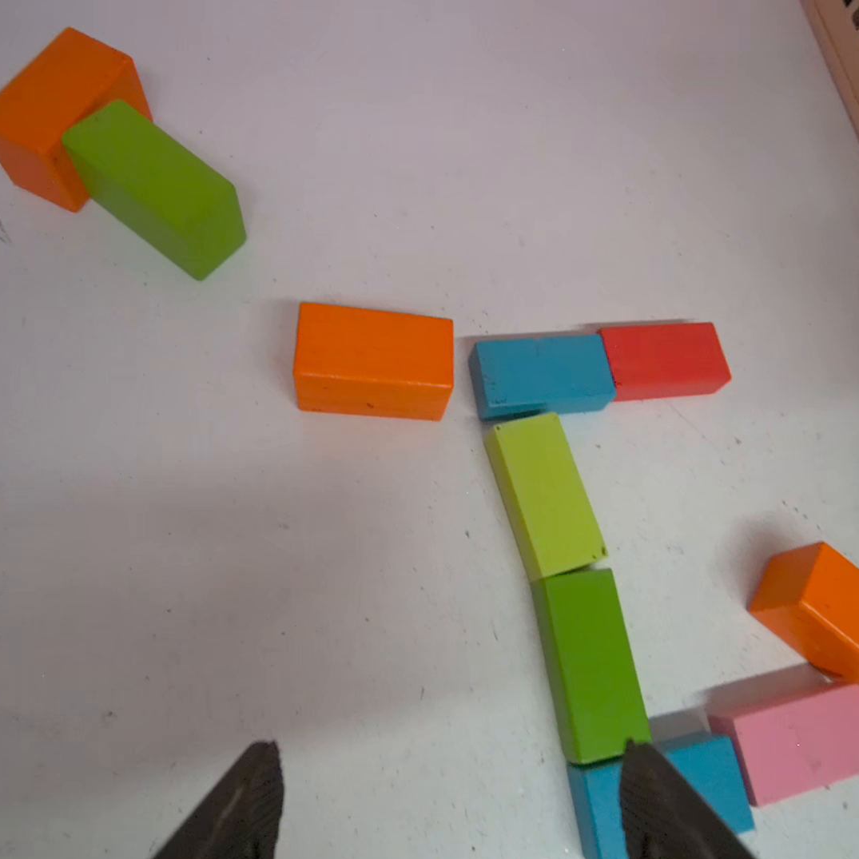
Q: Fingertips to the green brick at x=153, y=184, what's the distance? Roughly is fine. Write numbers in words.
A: Nine inches
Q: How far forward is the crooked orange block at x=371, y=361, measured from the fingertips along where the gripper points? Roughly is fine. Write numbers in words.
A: Five inches
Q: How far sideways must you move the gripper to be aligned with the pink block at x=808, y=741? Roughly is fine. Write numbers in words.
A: Right five inches
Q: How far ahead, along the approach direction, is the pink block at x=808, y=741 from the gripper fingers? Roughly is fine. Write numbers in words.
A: Three inches
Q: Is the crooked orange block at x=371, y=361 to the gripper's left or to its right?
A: Left
